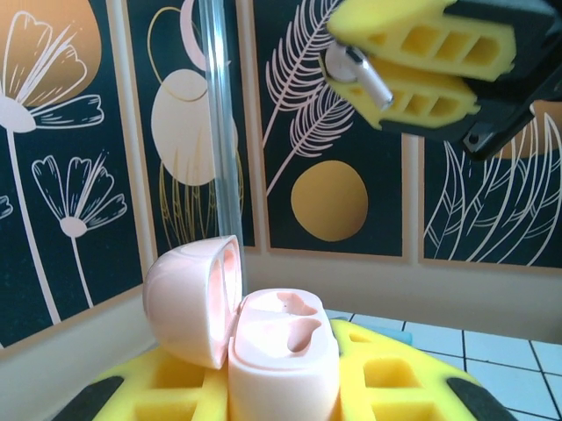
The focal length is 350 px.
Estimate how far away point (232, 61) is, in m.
0.806
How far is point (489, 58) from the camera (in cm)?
12.3
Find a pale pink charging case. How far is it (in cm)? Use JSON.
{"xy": [276, 338], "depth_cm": 7.3}
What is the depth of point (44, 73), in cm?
48.2
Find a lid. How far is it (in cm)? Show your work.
Position in the image: (191, 293)
Edges: (192, 243), (192, 362)
Apparent span = 362 - 243 = 119 px
Real span ≈ 2.5 cm
Distance = focal length * real span / apparent span = 350 * 2.5 / 119 = 7.4 cm
